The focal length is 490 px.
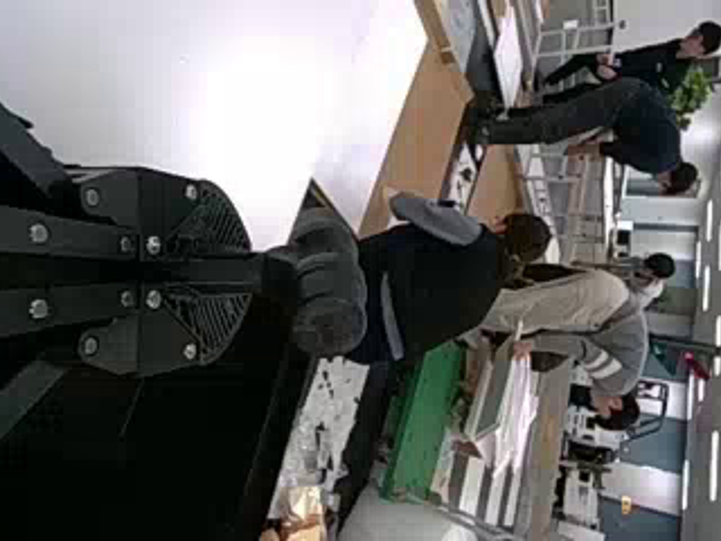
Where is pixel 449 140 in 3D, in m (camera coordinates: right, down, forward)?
(0.503, -0.729, 2.714)

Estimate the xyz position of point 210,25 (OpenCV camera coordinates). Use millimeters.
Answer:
(-130, -214, 437)

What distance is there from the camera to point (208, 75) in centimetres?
43.9

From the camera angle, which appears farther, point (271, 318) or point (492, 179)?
point (492, 179)

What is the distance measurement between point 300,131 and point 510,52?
343.2 centimetres

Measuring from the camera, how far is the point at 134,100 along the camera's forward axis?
0.38 meters

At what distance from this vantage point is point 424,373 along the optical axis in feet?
7.72

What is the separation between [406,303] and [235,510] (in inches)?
46.04

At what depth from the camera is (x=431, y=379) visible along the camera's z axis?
95.75 inches

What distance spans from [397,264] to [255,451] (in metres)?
1.15

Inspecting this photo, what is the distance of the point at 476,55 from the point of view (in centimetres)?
299.3

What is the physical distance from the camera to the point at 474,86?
3.01 meters

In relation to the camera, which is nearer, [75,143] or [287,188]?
[75,143]

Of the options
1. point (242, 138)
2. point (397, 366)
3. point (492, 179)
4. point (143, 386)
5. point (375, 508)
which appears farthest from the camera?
point (492, 179)

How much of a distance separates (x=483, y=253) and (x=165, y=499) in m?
1.29

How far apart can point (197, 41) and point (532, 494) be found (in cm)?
673.1

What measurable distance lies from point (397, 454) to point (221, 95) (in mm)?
2008

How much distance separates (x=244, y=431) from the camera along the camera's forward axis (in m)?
0.34

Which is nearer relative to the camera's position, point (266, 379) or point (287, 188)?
point (266, 379)

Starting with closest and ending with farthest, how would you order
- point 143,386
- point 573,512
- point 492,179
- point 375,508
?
point 143,386 < point 375,508 < point 492,179 < point 573,512

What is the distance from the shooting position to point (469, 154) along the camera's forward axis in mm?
3115

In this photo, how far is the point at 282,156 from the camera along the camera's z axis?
0.53 m

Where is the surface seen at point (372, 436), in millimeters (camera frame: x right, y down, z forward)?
(63, 791, 2341)
